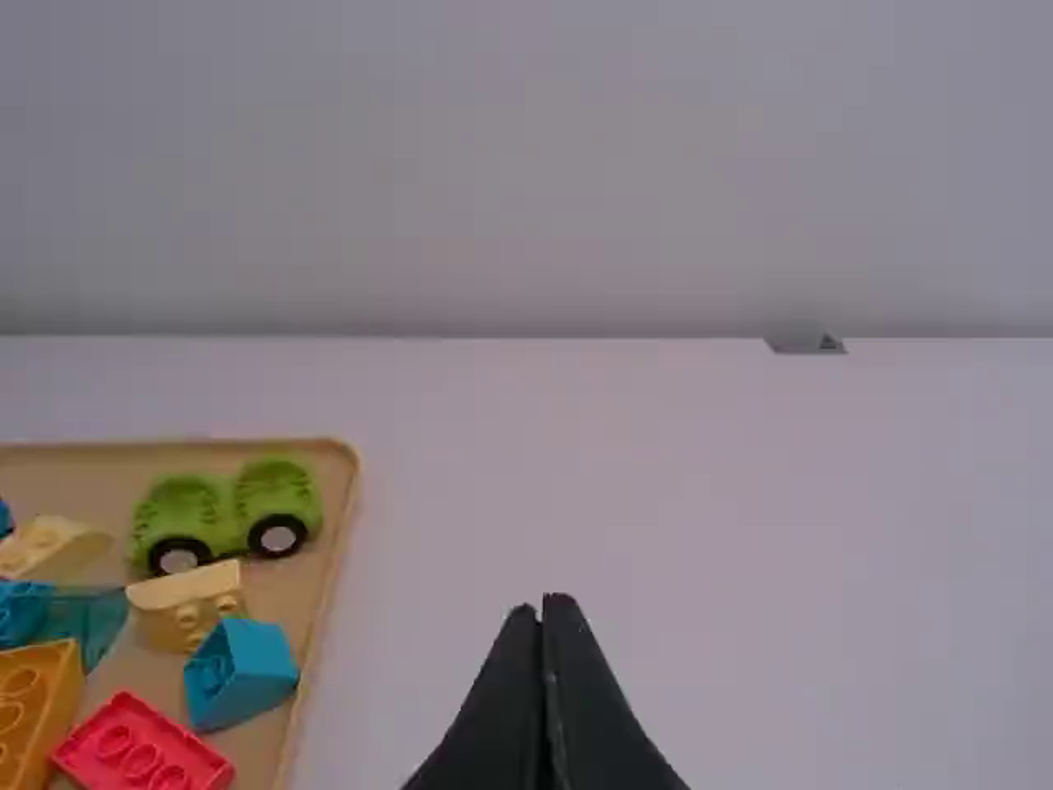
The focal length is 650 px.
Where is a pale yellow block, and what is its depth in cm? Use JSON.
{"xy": [188, 604], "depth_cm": 28.2}
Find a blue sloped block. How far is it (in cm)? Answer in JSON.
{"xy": [242, 670], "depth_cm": 25.8}
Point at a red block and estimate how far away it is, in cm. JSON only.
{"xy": [143, 749], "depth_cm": 24.5}
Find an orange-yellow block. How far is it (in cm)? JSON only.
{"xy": [33, 708], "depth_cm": 25.2}
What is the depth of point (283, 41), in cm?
46.1
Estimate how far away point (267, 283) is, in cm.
55.9
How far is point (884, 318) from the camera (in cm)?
60.3
